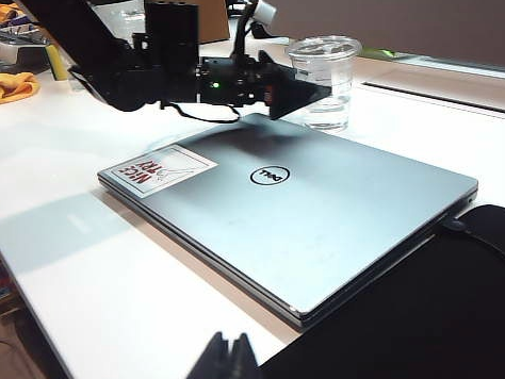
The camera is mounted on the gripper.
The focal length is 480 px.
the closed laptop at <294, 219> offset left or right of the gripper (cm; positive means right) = +1.8
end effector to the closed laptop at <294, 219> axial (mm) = 261
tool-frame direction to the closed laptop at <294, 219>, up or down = down
